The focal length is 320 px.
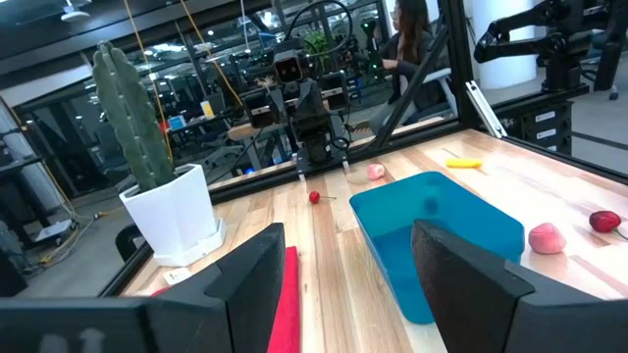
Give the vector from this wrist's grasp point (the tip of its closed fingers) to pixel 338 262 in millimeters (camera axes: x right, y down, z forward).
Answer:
(18, 92, 316)

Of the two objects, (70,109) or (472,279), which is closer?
(472,279)

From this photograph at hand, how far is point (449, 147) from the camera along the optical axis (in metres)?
0.70

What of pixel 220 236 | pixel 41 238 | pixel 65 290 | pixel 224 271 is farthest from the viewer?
pixel 41 238

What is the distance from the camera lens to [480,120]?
2.432 feet

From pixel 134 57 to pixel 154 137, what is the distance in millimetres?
4549

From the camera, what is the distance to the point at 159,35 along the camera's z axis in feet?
13.71

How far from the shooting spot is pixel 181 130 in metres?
4.11

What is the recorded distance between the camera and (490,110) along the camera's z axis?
68.7 cm

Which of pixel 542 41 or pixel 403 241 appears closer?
pixel 403 241

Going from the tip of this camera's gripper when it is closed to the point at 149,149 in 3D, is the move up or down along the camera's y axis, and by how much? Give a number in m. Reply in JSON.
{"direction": "up", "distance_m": 0.068}

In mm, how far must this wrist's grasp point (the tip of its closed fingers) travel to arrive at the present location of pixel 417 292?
202

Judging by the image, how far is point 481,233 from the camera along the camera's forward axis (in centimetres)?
35.8

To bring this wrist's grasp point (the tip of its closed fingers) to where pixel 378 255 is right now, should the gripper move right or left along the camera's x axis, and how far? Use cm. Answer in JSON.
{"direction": "right", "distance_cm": 5.3}

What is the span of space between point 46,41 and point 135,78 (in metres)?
4.93

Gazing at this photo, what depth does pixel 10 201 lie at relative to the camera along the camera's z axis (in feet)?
10.81

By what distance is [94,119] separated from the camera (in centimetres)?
441.1

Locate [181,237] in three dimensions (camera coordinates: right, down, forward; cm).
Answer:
(-22.6, 9.7, 52.5)

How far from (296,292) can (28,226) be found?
4.56 metres

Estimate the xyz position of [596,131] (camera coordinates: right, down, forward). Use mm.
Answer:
(2154, -369, 2429)

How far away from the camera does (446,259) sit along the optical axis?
0.08 metres

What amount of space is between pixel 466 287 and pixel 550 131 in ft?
2.91

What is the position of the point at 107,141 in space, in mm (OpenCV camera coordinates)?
(-3016, -545, 4527)

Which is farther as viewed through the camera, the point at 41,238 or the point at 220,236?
the point at 41,238

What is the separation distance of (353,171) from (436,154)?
182mm

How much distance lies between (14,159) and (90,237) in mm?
1205

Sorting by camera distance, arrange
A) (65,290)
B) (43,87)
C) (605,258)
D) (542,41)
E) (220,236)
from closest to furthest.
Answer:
(605,258) → (220,236) → (542,41) → (65,290) → (43,87)
